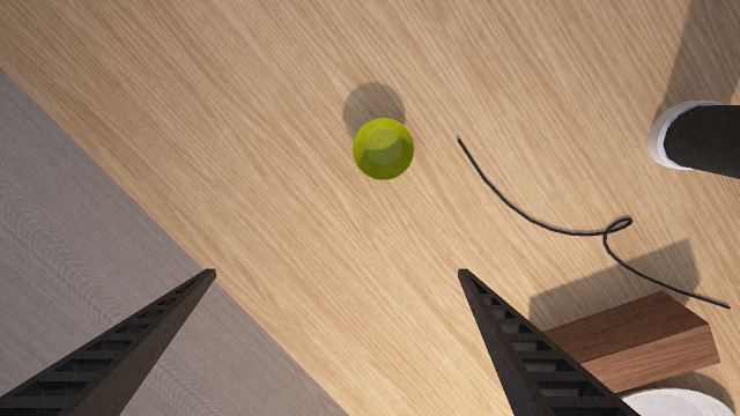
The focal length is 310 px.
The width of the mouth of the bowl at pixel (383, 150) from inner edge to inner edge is 8.5 cm.
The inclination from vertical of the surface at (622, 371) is 90°.
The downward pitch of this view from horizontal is 71°.
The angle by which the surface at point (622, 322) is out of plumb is 0°.
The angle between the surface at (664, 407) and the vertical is 90°.
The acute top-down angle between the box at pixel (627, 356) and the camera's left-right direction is 29°.
